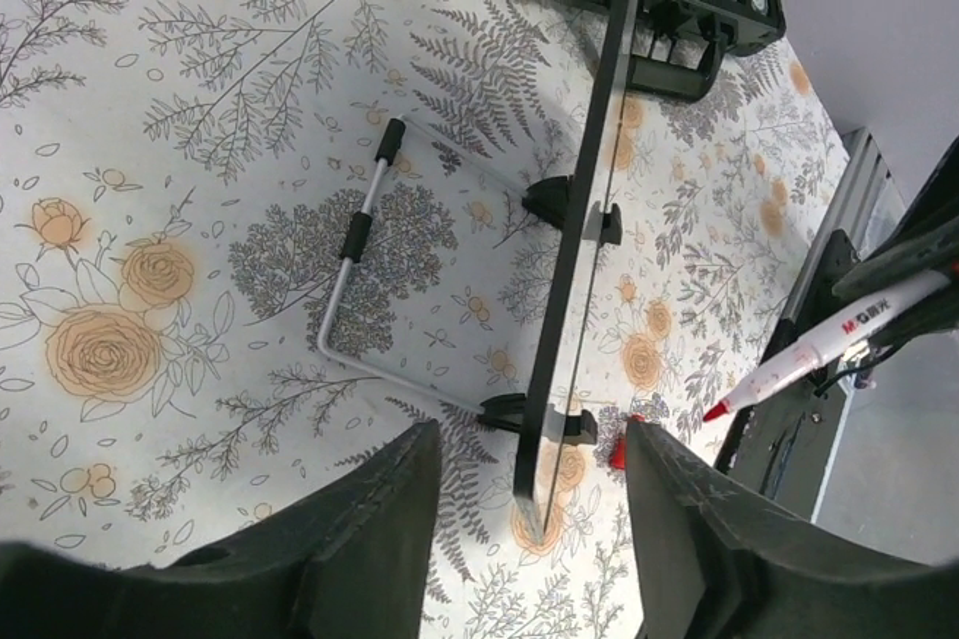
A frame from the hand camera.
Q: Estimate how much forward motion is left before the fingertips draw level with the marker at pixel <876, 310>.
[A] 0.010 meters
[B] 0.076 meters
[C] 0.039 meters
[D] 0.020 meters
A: [C] 0.039 meters
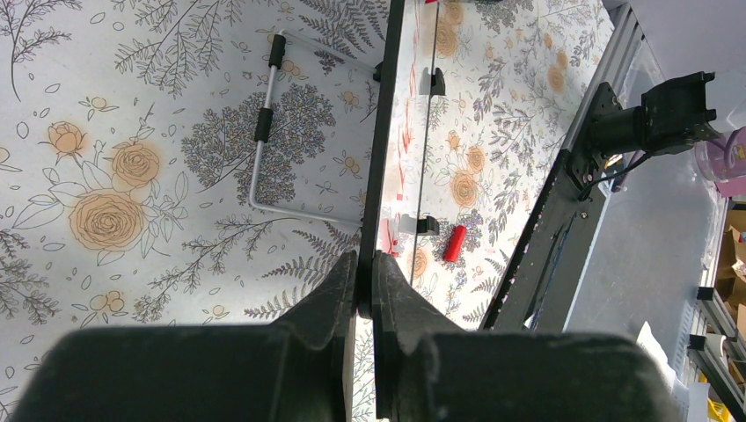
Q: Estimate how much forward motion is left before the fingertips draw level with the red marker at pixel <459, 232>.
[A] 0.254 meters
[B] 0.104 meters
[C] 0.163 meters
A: [C] 0.163 meters
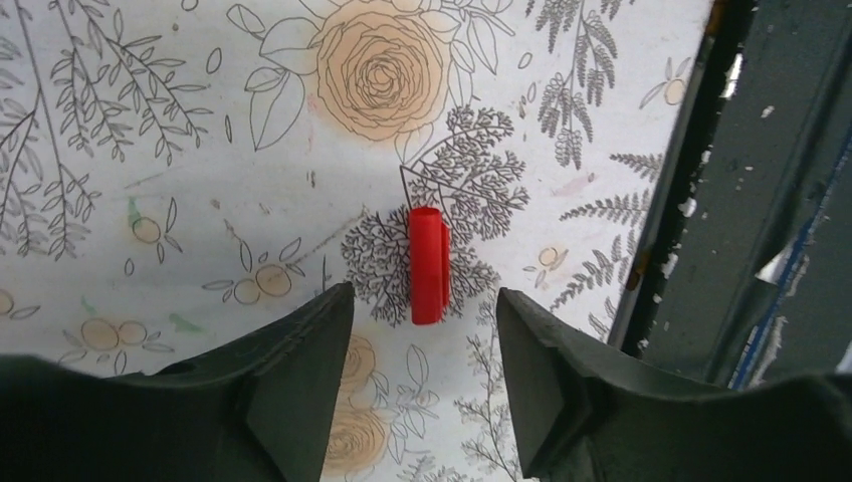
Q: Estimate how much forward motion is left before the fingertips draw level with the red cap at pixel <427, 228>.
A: 0.015 meters
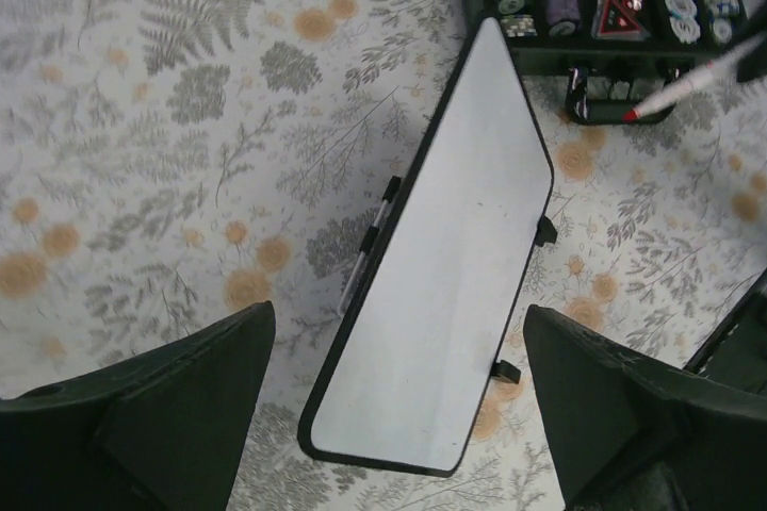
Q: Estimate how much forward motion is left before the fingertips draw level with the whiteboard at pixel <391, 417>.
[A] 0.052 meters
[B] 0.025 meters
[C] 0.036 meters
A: [B] 0.025 meters
